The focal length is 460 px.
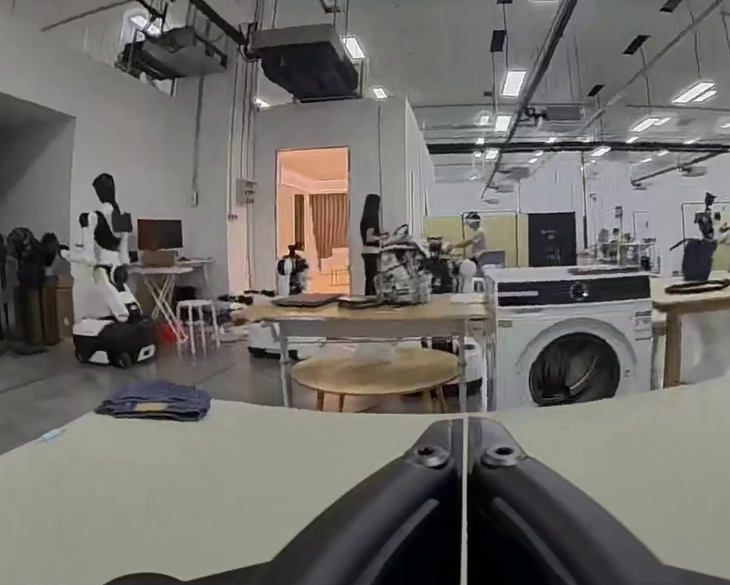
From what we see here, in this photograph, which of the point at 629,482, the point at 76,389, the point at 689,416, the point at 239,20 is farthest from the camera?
the point at 239,20

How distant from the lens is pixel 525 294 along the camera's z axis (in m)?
1.55

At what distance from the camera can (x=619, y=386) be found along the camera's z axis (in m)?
1.53

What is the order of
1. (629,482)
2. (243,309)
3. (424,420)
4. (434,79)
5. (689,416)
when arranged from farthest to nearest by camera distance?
(434,79) → (243,309) → (424,420) → (689,416) → (629,482)

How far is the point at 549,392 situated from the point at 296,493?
116.0cm

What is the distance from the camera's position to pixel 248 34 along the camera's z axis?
5.62 m

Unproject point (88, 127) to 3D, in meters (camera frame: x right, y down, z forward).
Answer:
(-3.249, -1.699, 4.526)

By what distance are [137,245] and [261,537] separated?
211.75 inches

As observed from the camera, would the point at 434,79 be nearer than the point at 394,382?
No

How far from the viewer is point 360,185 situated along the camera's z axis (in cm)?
659.2

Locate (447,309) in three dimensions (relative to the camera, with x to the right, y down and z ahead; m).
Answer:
(0.309, 0.069, 1.736)

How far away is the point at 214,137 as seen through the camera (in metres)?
6.17

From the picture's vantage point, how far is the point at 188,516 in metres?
0.68

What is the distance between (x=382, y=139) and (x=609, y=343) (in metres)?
5.56

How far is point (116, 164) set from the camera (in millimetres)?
4996

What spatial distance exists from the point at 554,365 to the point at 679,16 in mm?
8739

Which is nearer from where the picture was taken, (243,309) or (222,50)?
(243,309)

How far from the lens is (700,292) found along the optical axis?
1545 mm

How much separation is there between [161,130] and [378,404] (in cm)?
504.4

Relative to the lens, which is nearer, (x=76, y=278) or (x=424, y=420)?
(x=424, y=420)

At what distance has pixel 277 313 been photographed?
183.3 cm

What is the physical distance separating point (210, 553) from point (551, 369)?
1.36 m

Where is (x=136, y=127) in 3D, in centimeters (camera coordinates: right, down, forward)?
(-301.1, -195.1, 527.2)
